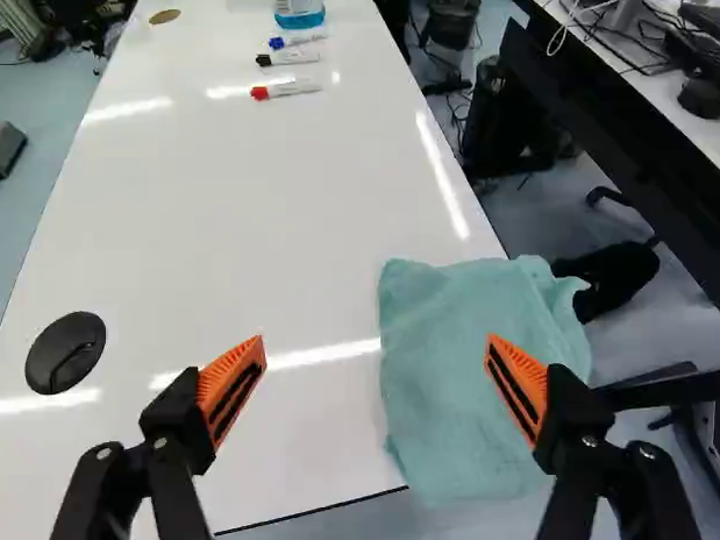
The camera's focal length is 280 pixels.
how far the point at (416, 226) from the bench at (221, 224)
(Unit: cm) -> 25.2
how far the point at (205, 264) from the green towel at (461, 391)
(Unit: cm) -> 31.2
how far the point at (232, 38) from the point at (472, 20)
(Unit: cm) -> 162.9
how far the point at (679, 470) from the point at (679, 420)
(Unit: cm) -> 16.1
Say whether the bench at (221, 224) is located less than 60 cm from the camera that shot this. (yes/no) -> yes
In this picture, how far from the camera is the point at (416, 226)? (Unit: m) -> 0.352
